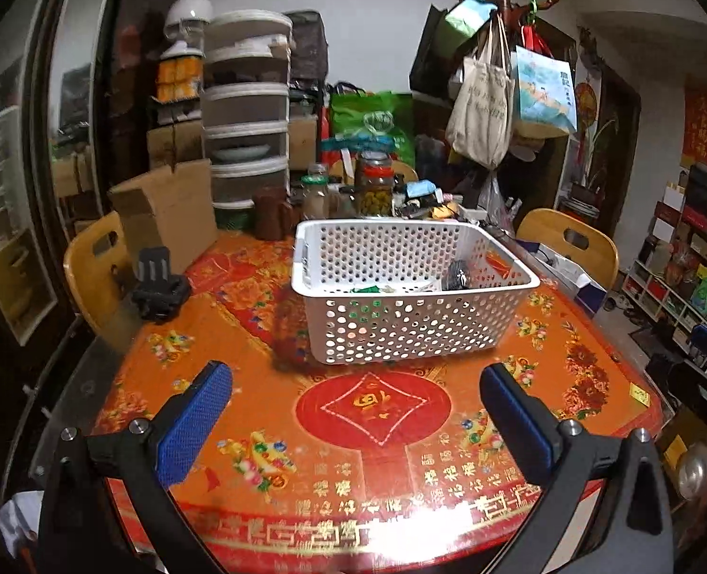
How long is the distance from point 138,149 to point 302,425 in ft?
4.076

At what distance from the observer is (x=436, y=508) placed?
0.696 ft

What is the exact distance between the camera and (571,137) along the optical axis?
63.54 inches

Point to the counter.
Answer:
(373, 464)

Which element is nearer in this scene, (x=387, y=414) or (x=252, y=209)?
(x=387, y=414)

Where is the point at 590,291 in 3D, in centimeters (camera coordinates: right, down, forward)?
(65.5, 1.9, 61.4)

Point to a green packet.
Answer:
(366,290)

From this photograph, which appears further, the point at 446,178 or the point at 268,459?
the point at 446,178

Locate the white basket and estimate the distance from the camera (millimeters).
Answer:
[406, 321], 314 millimeters

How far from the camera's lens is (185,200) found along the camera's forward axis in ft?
1.629

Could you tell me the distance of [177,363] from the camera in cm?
34.1

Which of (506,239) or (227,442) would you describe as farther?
(506,239)

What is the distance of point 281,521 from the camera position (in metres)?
0.196

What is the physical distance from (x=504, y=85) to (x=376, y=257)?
2.736 ft

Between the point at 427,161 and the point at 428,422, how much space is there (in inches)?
49.73

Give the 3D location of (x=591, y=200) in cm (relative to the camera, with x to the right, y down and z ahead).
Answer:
(187.5, -66.4, 166.1)

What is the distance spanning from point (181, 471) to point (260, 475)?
0.709 feet

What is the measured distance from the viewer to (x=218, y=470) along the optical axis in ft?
0.753

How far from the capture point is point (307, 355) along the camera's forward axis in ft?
1.253

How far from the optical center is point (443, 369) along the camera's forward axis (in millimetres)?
369
